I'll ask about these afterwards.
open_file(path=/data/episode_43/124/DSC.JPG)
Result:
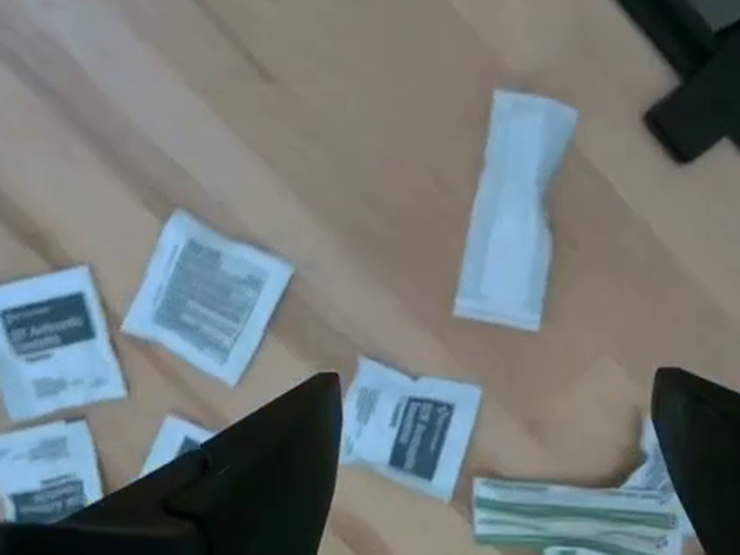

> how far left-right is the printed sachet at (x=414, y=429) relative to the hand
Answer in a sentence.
It's 0.021 m to the left.
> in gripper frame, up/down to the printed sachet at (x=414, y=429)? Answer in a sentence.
Jog 0.083 m down.
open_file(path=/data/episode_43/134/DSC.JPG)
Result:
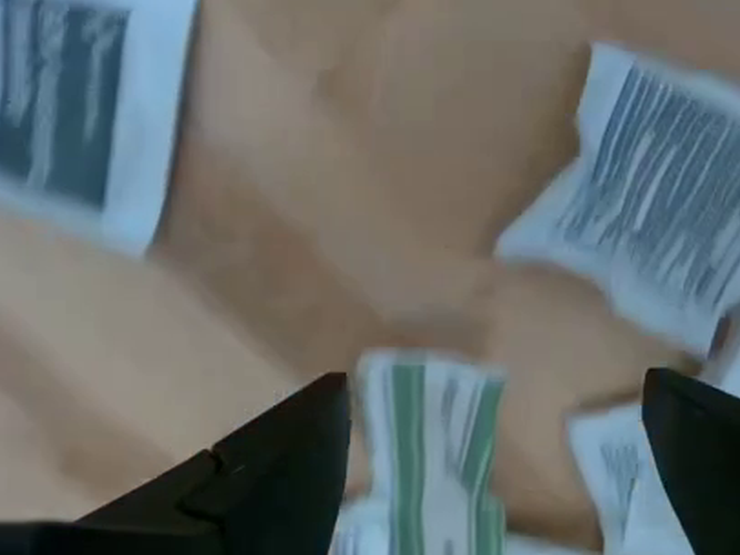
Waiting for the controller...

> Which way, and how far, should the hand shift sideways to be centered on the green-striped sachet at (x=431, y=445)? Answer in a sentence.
It comes to 0.012 m to the left.
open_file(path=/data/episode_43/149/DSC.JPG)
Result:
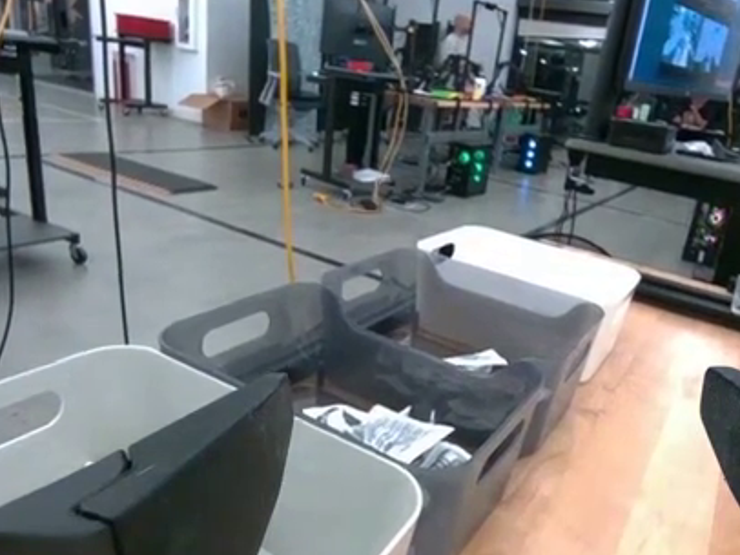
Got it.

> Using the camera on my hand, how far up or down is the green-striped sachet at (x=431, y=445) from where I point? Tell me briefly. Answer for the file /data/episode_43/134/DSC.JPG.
About 0.024 m down.
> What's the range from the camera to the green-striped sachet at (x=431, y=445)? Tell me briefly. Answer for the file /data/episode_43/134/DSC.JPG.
0.134 m, roughly.
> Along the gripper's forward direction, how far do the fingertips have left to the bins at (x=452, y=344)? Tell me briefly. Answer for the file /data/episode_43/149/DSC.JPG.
0.392 m ahead.
